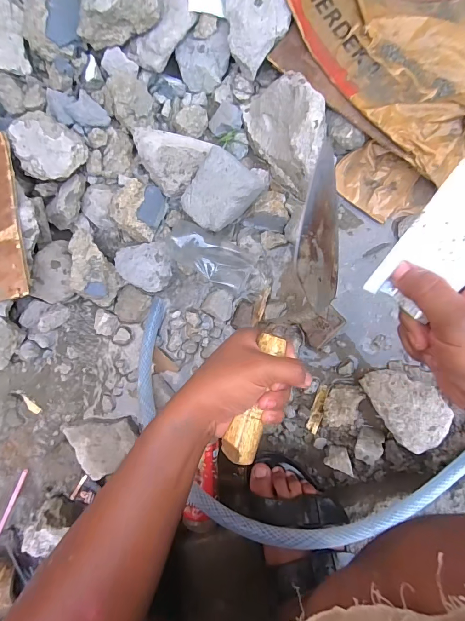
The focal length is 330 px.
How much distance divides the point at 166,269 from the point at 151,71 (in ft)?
1.007

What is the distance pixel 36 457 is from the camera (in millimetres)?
545

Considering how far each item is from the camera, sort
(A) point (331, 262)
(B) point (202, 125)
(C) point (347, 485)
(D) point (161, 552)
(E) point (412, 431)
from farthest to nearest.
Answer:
(B) point (202, 125), (C) point (347, 485), (E) point (412, 431), (A) point (331, 262), (D) point (161, 552)

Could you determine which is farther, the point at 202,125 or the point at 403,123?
the point at 202,125

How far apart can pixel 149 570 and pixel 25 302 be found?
464 millimetres

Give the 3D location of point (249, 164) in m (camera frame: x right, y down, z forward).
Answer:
(0.027, -0.228, 0.515)

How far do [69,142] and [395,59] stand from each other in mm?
476

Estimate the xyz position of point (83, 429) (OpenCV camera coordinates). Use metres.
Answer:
(-0.232, 0.185, 0.513)

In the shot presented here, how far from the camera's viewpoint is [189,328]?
0.509 meters

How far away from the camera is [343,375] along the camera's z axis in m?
0.477

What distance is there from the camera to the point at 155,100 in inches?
20.72

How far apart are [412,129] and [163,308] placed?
42.5 centimetres

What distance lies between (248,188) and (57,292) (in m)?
0.331

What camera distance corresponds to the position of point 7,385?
0.558m

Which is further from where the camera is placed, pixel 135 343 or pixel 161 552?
pixel 135 343

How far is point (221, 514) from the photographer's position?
39.7cm

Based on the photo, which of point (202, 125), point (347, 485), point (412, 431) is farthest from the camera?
point (202, 125)

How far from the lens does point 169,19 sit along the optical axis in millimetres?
478

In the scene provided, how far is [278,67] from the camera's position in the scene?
478 millimetres

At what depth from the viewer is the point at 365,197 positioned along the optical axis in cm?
48.3

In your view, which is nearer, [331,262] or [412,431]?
[331,262]

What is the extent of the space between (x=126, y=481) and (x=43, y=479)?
0.412 m

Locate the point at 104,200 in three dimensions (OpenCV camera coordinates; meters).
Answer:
(-0.200, -0.171, 0.513)
